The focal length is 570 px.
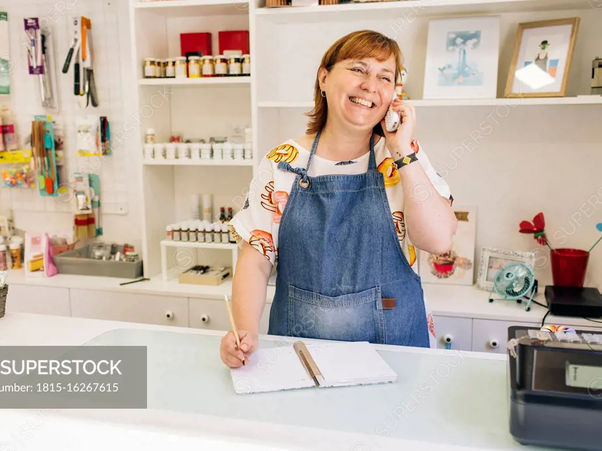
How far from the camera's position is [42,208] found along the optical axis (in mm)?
3452

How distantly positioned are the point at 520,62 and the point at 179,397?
85.7 inches

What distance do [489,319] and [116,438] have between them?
183 centimetres

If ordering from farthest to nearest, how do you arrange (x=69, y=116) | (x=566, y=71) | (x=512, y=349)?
(x=69, y=116) → (x=566, y=71) → (x=512, y=349)

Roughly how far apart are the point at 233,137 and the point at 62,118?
1.04m

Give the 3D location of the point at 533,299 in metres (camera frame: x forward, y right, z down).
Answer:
(2.69, 1.09, 0.34)

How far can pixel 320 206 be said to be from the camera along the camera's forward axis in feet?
5.56

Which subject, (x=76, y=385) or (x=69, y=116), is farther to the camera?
(x=69, y=116)

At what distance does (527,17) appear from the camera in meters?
2.68

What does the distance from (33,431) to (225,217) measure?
198cm

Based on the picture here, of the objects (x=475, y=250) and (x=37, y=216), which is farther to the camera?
(x=37, y=216)

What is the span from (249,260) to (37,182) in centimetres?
228

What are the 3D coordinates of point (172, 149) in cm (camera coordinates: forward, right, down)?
(293, -66, -39)

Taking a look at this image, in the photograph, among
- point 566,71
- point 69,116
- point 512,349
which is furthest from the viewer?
point 69,116

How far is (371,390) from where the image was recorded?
1.22 m

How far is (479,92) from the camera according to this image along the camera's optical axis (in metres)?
2.64

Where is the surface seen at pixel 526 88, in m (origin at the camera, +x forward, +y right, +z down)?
(2.56, 1.00, -0.61)

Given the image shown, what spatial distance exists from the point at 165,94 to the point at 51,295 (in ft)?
4.07

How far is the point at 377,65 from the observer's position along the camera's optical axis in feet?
5.37

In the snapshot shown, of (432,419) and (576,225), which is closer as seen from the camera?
(432,419)

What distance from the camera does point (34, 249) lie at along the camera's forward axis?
124 inches

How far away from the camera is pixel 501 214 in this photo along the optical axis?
9.48 feet

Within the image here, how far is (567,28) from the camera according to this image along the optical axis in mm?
2540
